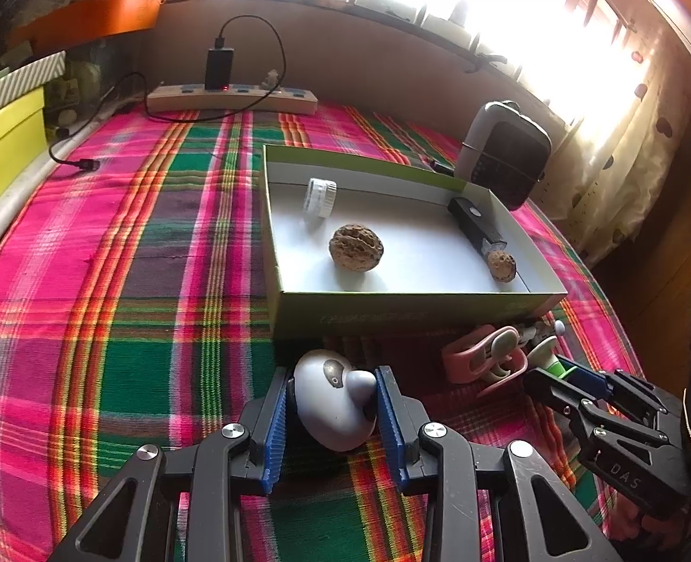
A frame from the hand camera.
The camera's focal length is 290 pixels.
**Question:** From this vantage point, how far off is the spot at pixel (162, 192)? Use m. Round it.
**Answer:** 0.18 m.

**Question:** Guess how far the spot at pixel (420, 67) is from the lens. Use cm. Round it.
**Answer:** 47 cm.

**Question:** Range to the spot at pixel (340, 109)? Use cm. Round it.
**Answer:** 46 cm.

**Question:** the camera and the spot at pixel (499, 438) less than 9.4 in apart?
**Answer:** Yes.

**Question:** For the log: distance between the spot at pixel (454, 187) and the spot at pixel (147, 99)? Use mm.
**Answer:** 417 mm.

